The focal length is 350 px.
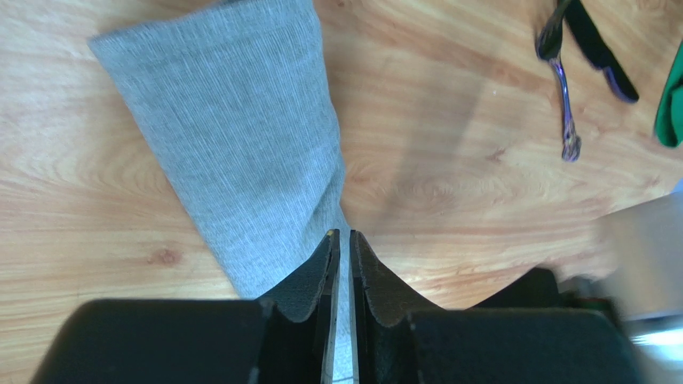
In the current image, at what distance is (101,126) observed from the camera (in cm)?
15.1

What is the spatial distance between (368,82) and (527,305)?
0.14 meters

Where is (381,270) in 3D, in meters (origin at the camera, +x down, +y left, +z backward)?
(0.022, -0.010, -0.100)

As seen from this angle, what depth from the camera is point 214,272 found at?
0.22 m

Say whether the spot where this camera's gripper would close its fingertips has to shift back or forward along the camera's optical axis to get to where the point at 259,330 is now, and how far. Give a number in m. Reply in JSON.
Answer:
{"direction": "back", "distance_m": 0.118}

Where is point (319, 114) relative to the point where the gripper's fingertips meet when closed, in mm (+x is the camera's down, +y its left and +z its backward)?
(-61, 13, -32)

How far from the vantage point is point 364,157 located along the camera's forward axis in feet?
0.76

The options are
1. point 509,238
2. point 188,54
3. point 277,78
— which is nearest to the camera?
point 188,54

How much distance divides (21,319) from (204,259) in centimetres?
8.9

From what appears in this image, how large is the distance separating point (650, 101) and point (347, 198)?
1.284ft

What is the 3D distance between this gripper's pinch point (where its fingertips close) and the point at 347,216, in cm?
9.9

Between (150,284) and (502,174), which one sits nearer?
(150,284)

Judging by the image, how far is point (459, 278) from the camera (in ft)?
1.21

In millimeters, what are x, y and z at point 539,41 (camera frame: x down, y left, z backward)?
(-115, -144, -256)

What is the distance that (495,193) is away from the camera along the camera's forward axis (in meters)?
0.33

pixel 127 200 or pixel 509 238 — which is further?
pixel 509 238

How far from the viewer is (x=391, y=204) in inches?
10.39

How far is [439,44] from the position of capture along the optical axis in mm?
216

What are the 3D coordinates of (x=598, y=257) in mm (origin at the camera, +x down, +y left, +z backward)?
(101, -413, -560)

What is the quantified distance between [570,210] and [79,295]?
0.48m

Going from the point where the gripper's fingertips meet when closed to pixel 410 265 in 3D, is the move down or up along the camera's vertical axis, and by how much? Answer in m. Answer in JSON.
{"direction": "down", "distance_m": 0.045}

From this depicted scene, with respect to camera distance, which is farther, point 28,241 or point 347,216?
point 347,216

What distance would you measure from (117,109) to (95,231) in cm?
6.3

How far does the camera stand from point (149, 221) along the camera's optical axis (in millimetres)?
181

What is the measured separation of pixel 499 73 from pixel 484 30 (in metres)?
0.04

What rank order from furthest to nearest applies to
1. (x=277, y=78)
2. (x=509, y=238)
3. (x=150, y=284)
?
(x=509, y=238) > (x=150, y=284) > (x=277, y=78)

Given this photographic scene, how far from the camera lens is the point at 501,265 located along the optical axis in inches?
15.84
